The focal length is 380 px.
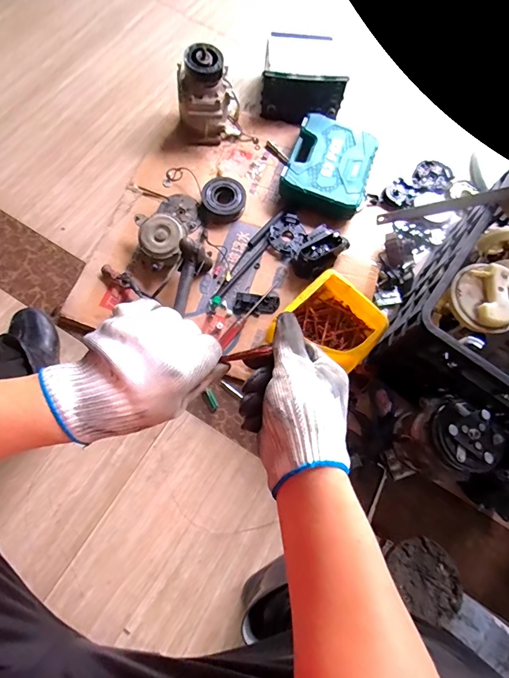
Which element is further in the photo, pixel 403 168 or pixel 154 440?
pixel 403 168

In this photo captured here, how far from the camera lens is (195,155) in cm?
99.5

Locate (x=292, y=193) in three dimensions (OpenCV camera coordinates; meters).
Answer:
(0.095, -0.367, 0.962)

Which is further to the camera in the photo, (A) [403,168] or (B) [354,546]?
(A) [403,168]

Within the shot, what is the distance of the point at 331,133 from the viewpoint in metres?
0.967

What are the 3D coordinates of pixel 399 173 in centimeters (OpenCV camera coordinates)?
(38.1, -43.7, 100.5)

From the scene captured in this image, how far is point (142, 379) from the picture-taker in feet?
0.946

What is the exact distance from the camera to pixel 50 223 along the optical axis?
0.908 m

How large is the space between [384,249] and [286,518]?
790 millimetres

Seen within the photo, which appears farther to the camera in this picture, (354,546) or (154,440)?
(154,440)

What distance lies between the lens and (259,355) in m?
0.336

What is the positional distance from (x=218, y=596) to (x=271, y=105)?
3.749 ft

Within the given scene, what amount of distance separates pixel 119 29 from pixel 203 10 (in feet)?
0.916

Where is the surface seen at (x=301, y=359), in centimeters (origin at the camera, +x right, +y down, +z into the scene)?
(3.8, 1.7, 30.6)

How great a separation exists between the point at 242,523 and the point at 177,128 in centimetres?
98.5

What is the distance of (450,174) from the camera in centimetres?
103.6

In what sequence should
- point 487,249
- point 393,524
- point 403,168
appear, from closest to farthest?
point 393,524, point 487,249, point 403,168

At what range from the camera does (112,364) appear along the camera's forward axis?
28.7 cm

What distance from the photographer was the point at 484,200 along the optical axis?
663mm

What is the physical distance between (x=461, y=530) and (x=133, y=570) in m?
0.641

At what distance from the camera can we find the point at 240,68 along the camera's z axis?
1135 mm

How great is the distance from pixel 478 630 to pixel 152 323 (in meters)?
0.741

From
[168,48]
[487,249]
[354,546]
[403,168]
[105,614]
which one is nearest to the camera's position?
[354,546]
